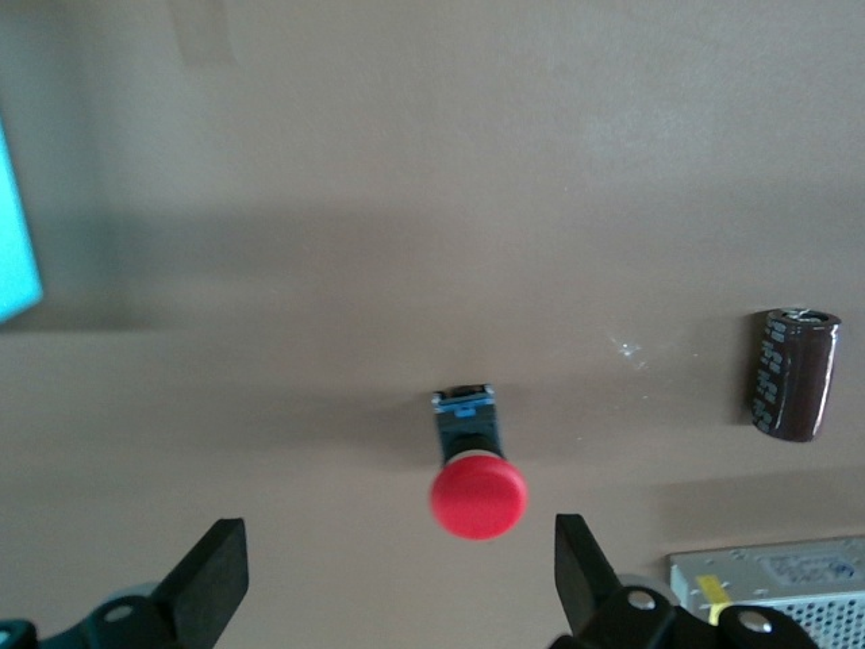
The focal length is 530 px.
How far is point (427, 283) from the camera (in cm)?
25.5
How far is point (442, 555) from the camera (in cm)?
30.3
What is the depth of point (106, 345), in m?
0.262
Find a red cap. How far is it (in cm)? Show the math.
Pixel: (479, 494)
Opposite edges: (430, 498), (527, 498)
Size in pixels = 527 - 430 = 97 px
Actual size ≈ 3.8 cm
Depth = focal length · actual size / size in pixels = 530 · 3.8 / 97 = 20.8 cm
